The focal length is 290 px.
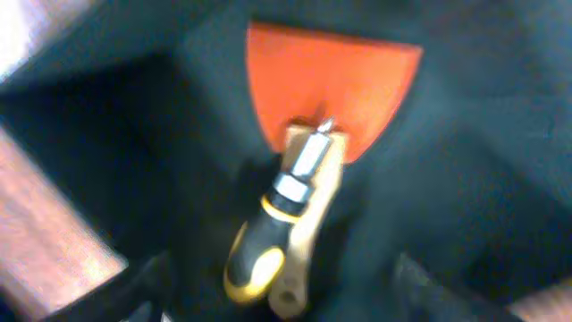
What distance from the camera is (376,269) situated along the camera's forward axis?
19.7 centimetres

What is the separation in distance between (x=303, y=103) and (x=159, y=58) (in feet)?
0.304

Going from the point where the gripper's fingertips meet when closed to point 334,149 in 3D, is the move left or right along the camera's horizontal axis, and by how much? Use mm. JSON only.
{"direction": "right", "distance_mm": 30}

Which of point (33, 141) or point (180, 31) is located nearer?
point (33, 141)

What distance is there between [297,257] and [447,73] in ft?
0.476

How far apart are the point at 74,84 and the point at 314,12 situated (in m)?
0.137

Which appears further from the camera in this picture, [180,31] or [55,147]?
[180,31]

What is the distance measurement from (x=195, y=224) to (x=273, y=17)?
0.137m

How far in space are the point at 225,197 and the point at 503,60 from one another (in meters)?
0.190

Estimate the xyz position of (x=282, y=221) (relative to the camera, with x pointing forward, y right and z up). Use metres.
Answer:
(0.163, 0.000, -0.035)

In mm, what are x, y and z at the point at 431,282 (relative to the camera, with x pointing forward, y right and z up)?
(73, 37, -31)

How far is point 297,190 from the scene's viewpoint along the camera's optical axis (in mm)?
156

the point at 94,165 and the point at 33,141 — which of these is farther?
the point at 94,165

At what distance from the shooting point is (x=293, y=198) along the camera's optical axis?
0.157m

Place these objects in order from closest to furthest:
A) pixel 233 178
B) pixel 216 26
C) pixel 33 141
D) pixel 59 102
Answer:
pixel 33 141 → pixel 59 102 → pixel 216 26 → pixel 233 178

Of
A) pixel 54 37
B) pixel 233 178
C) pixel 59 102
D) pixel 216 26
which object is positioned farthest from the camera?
pixel 233 178

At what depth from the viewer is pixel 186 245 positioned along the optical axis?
0.173m

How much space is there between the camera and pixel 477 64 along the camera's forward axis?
0.171m

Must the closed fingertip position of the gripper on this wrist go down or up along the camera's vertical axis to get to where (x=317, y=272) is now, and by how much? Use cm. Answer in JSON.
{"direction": "down", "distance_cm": 4.4}

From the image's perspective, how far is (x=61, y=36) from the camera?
0.107m

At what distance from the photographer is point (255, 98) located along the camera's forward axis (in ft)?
0.585

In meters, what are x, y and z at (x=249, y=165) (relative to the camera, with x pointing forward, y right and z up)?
(0.190, -0.022, -0.004)

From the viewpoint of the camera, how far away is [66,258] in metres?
0.218

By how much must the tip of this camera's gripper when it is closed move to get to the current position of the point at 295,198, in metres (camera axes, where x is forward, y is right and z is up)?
(0.062, 0.007, 0.014)

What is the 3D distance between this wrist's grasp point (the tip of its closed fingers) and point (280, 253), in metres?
0.080

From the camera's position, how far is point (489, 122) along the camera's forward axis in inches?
6.98

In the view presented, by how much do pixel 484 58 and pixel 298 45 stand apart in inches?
4.34
